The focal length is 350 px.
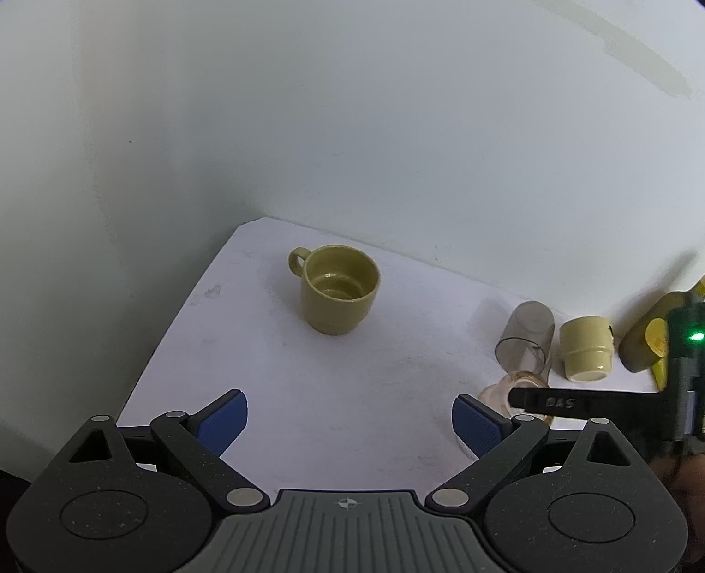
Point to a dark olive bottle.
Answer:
(654, 329)

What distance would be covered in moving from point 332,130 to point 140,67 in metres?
0.33

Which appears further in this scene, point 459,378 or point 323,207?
point 323,207

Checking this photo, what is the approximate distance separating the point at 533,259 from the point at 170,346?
1.732 ft

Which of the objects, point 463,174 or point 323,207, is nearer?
point 463,174

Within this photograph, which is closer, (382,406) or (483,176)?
(382,406)

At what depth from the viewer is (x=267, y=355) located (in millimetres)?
378

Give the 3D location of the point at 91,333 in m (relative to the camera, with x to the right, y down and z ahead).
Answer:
(-0.604, 0.093, 0.621)

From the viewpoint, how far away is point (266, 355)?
0.38m

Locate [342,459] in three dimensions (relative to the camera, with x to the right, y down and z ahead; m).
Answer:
(-0.010, 0.172, 0.312)

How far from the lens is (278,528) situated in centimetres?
4.7

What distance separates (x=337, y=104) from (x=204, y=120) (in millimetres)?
202

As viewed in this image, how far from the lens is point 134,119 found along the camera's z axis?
16.97 inches

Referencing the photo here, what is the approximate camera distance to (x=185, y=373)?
0.34 metres

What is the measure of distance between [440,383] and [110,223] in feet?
2.24

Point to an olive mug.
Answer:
(336,287)

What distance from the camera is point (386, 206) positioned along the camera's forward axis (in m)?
0.49

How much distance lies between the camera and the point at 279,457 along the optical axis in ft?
0.99

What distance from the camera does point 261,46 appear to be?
353 mm
